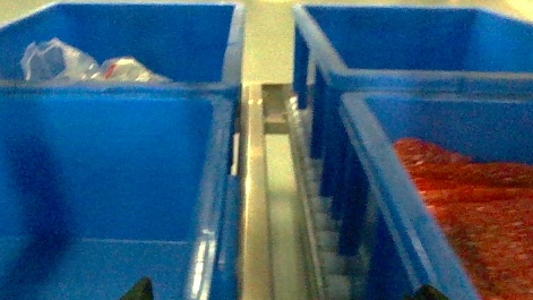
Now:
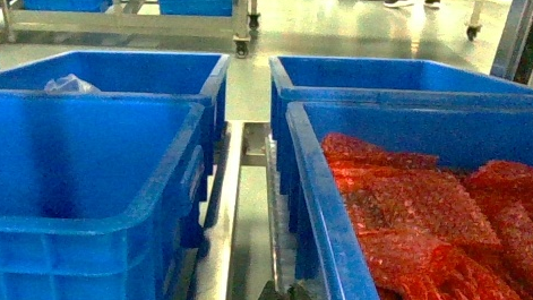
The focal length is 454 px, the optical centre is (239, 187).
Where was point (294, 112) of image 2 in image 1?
[355, 113]
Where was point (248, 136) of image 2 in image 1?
[265, 100]
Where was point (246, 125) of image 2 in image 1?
[263, 87]
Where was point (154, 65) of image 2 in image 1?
[154, 18]
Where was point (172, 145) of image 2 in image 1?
[205, 202]
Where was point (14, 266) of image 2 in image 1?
out of view
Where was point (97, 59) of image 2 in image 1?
[85, 12]
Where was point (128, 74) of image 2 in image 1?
[124, 30]
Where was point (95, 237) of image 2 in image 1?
out of view
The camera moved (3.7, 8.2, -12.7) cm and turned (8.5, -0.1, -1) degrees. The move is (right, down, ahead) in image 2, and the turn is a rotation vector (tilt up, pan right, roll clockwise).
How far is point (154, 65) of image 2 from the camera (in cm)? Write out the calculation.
Match in image 1: (154, 18)
Lens distortion: small
Corrected for the turn = (154, 18) rotated by (-8.5, 0.1, 1) degrees = (161, 90)
Parallax in y = 90 − 65 = 25 px
Pixels from centre = 90 − 187 = -97 px
Depth = (focal length × move down − pixels from centre × move ahead) ÷ parallax = (454 × 8.2 − (-97) × (-12.7)) ÷ 25 = (3722.8 − 1231.9) ÷ 25 = 2490.9 ÷ 25 = 99.6 cm
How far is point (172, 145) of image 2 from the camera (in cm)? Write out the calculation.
Match in image 1: (205, 202)
Lens distortion: small
Corrected for the turn = (205, 202) rotated by (-8.5, 0.1, 1) degrees = (204, 270)
Parallax in y = 270 − 145 = 125 px
Pixels from centre = 270 − 187 = 83 px
Depth = (focal length × move down − pixels from centre × move ahead) ÷ parallax = (454 × 8.2 − 83 × (-12.7)) ÷ 125 = (3722.8 − (-1054.1)) ÷ 125 = 4776.9 ÷ 125 = 38.2 cm
